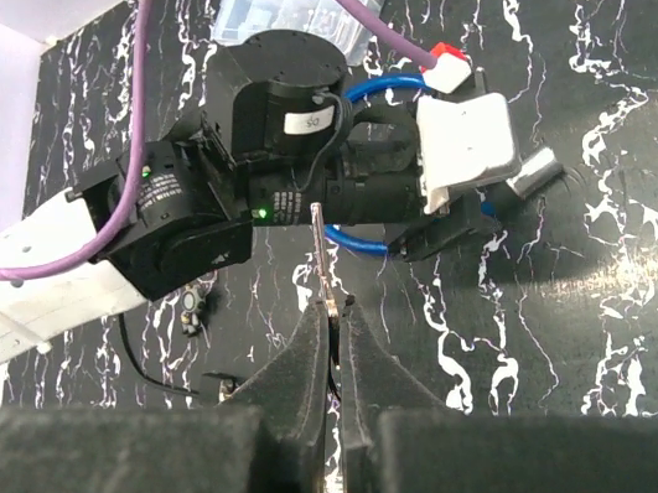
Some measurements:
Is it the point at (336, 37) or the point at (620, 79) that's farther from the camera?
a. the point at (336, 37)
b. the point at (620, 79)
a. the point at (336, 37)
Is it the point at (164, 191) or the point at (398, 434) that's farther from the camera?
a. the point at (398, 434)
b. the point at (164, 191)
b. the point at (164, 191)
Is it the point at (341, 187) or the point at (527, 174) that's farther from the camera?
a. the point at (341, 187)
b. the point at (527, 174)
b. the point at (527, 174)
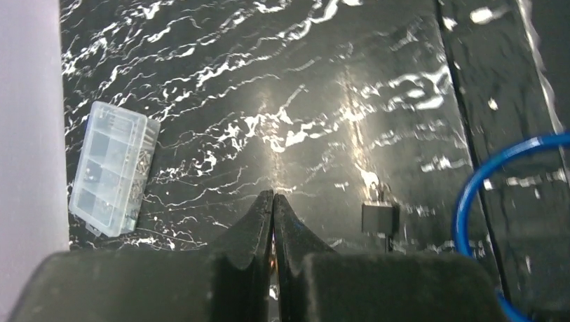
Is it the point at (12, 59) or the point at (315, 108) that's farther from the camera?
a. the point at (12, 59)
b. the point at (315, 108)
a. the point at (12, 59)
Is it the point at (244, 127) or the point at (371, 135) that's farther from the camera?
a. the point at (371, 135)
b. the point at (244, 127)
b. the point at (244, 127)
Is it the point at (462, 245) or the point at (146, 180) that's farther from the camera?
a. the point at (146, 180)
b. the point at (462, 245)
a. the point at (146, 180)
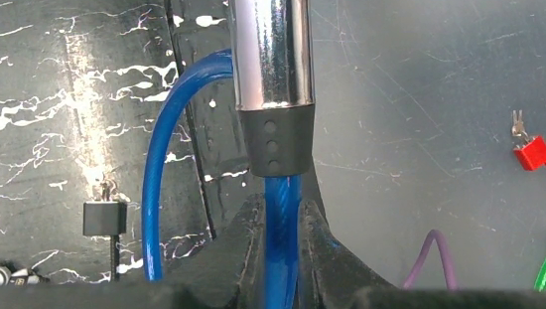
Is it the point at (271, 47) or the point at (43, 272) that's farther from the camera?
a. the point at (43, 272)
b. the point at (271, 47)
a. the point at (43, 272)
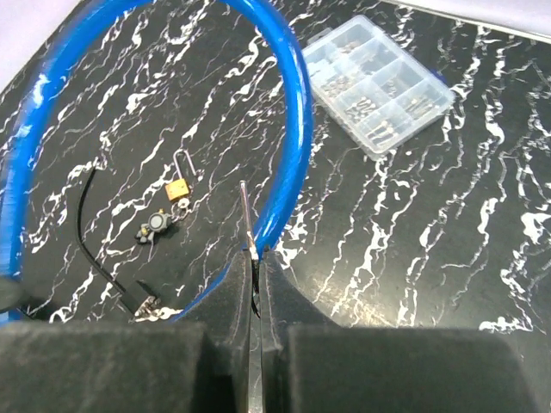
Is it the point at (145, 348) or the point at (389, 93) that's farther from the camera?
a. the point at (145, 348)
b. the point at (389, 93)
b. the point at (389, 93)
